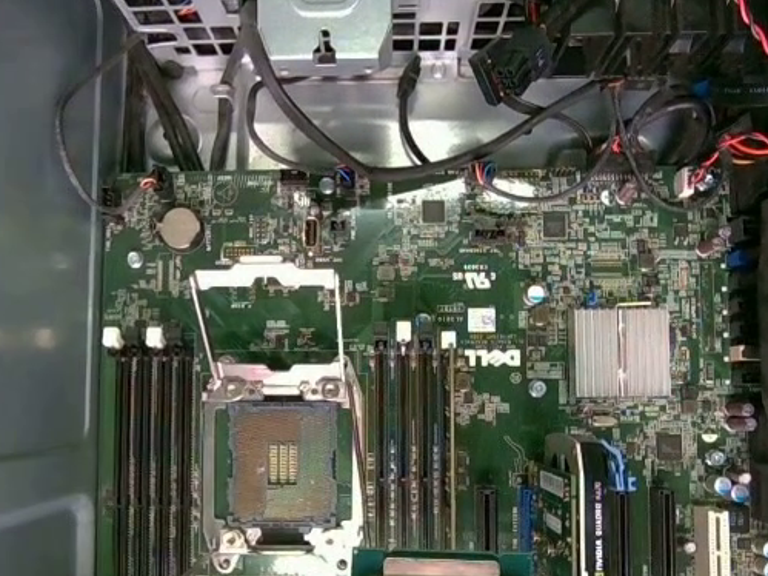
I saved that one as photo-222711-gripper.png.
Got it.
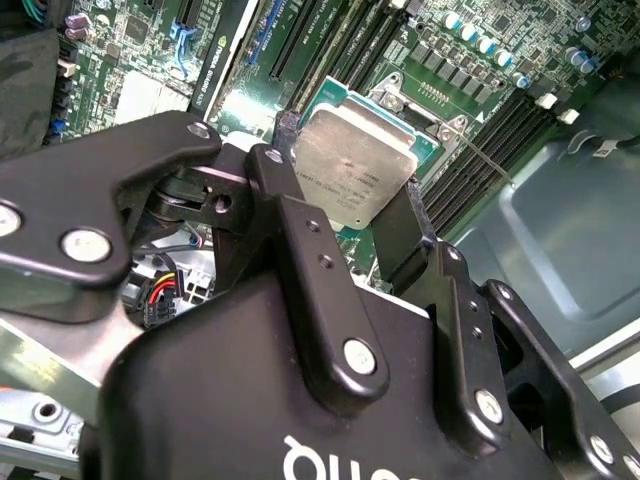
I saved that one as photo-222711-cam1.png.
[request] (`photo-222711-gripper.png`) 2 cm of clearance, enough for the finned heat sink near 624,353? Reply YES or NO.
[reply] NO.
